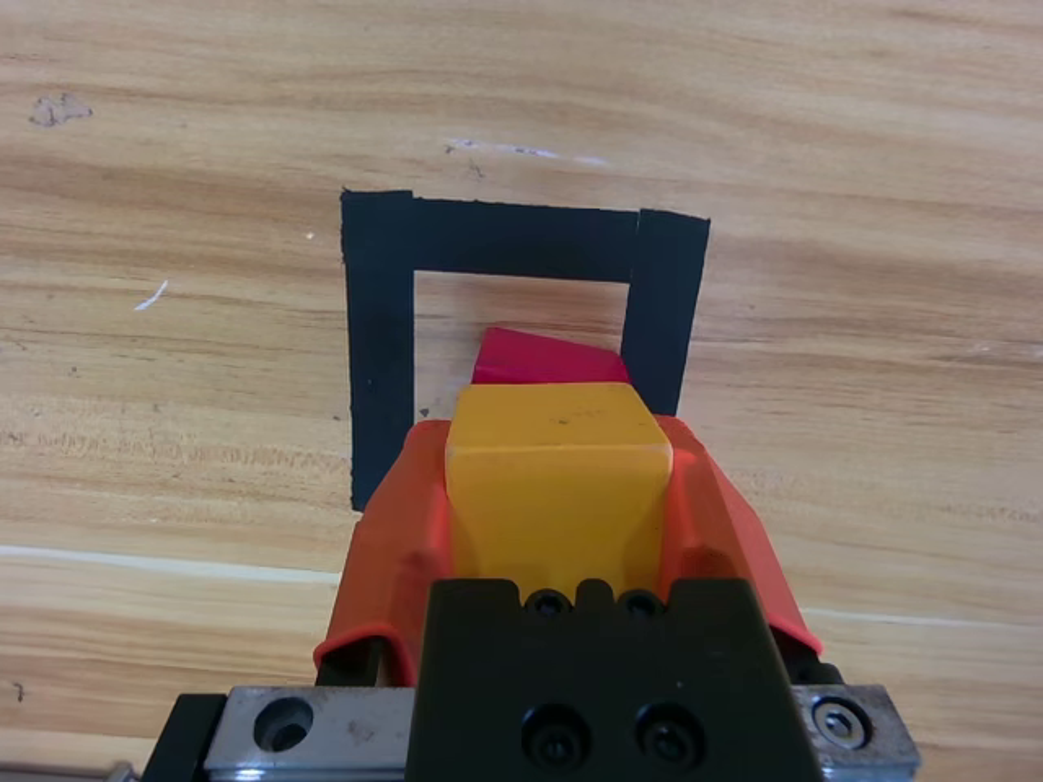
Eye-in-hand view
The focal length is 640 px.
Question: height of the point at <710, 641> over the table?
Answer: The point at <710, 641> is 12.5 cm above the table.

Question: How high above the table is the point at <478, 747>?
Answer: Relative to the table, the height of the point at <478, 747> is 13.9 cm.

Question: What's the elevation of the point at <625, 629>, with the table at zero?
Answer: Measured up from the table, the point at <625, 629> is at 12.4 cm.

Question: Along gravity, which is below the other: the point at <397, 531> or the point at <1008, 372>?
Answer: The one that's lower is the point at <1008, 372>.

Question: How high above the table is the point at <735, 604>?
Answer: Measured up from the table, the point at <735, 604> is at 11.9 cm.

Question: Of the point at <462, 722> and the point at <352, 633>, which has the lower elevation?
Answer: The one that's lower is the point at <352, 633>.

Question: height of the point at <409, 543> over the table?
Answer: Relative to the table, the height of the point at <409, 543> is 9.8 cm.

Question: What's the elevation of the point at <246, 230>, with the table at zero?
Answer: The point at <246, 230> is 0.0 cm above the table.

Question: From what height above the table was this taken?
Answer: The camera is 18.4 cm above the table.

